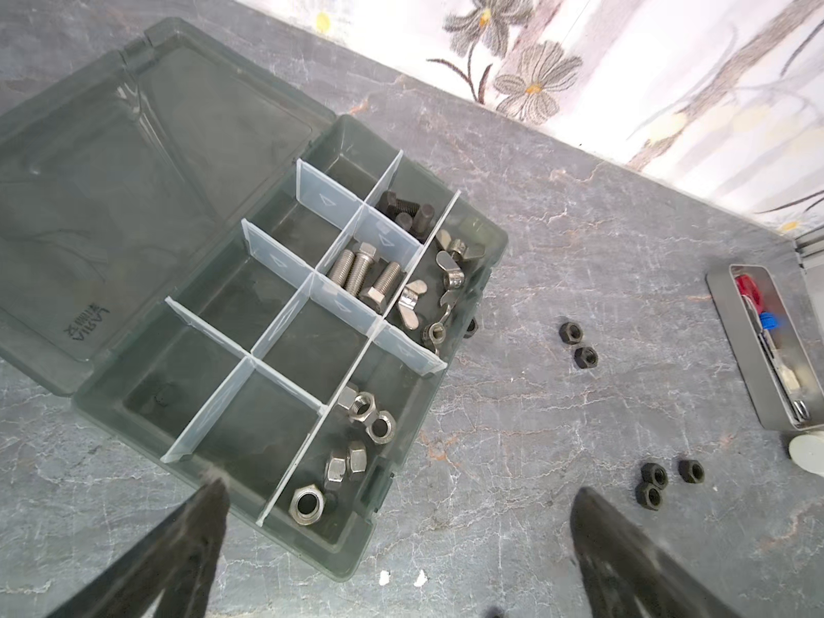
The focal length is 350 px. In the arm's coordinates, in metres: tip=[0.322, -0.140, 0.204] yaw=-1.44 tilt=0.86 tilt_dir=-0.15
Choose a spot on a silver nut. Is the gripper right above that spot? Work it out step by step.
Silver nut: pixel (306, 509)
Going straight down, the gripper lands at: (317, 463)
Offset right in the image ≈ -0.007 m
Offset up in the image ≈ -0.028 m
Image right, in the arm's axes = (cos(yaw), sin(yaw)) = (cos(-1.44), sin(-1.44)) = (0.130, -0.991)
Image up, in the arm's axes = (-sin(yaw), cos(yaw)) = (0.991, 0.130)
Move = offset right · image right + offset up · image up = -0.007 · (0.130, -0.991) + (-0.028) · (0.991, 0.130) = (-0.029, 0.003) m
New position = tip + move = (0.322, -0.140) + (-0.029, 0.003) = (0.293, -0.137) m
Distance to move = √((-0.029)² + 0.003²) = 0.029 m
Lined up (within 0.02 m)? 0.029 ≥ 0.02, so no
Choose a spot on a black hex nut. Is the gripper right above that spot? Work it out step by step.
Black hex nut: pixel (652, 473)
Going straight down, the gripper lands at: (317, 463)
Offset right in the image ≈ 0.329 m
Offset up in the image ≈ -0.014 m
Image right, in the arm's axes = (cos(yaw), sin(yaw)) = (cos(-1.44), sin(-1.44)) = (0.130, -0.991)
Image up, in the arm's axes = (-sin(yaw), cos(yaw)) = (0.991, 0.130)
Move = offset right · image right + offset up · image up = 0.329 · (0.130, -0.991) + (-0.014) · (0.991, 0.130) = (0.029, -0.328) m
New position = tip + move = (0.322, -0.140) + (0.029, -0.328) = (0.351, -0.468) m
Distance to move = √(0.029² + (-0.328)²) = 0.329 m
Lined up (within 0.02 m)? 0.329 ≥ 0.02, so no
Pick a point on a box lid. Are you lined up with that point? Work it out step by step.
Box lid: pixel (65, 215)
Going straight down, the gripper lands at: (317, 463)
Offset right in the image ≈ -0.209 m
Offset up in the image ≈ 0.174 m
Image right, in the arm's axes = (cos(yaw), sin(yaw)) = (cos(-1.44), sin(-1.44)) = (0.130, -0.991)
Image up, in the arm's axes = (-sin(yaw), cos(yaw)) = (0.991, 0.130)
Move = offset right · image right + offset up · image up = -0.209 · (0.130, -0.991) + 0.174 · (0.991, 0.130) = (0.145, 0.230) m
New position = tip + move = (0.322, -0.140) + (0.145, 0.230) = (0.467, 0.090) m
Distance to move = √(0.145² + 0.230²) = 0.272 m
Lined up (within 0.02 m)? 0.272 ≥ 0.02, so no
